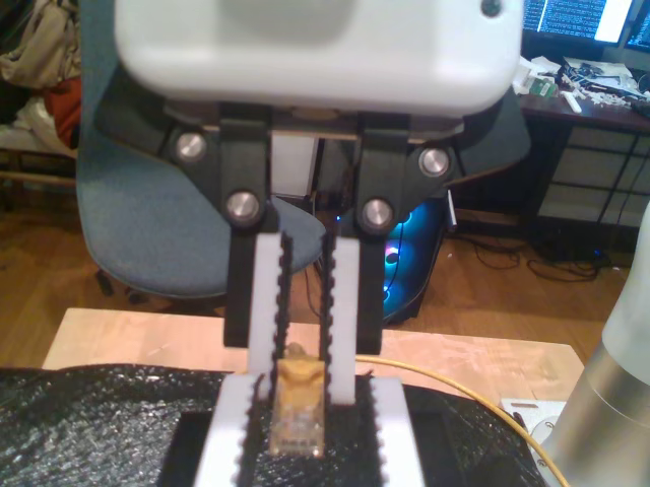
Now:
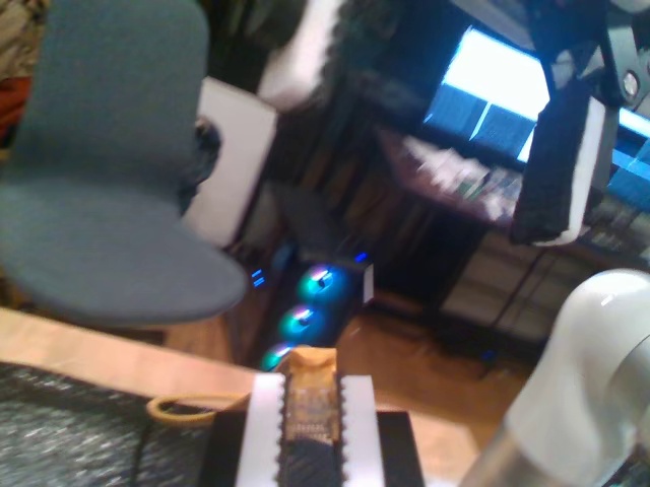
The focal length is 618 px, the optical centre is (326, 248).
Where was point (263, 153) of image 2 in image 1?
hidden
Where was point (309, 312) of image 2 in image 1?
[395, 249]
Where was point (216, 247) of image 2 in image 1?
[294, 200]
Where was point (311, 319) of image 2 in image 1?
[399, 254]
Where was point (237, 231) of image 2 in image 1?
[312, 180]
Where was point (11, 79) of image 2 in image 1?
[66, 81]
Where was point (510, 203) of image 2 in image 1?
[594, 91]
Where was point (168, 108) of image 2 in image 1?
hidden
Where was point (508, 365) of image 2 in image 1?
[617, 262]
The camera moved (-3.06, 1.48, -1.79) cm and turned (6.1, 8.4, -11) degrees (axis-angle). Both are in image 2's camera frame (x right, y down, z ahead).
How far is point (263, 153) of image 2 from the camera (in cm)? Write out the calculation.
Same point in image 1: hidden, so can't triangulate
Estimated depth: about 213.7 cm
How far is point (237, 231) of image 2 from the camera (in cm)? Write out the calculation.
Same point in image 1: (312, 180)
Lens distortion: small
With the camera's turn undone = (312, 180) rotated by (-6.1, -8.4, 11) degrees = (228, 235)
Parallax in x = 228 - 237 = -9 px, too small to triangulate
Estimated depth: about 227.2 cm
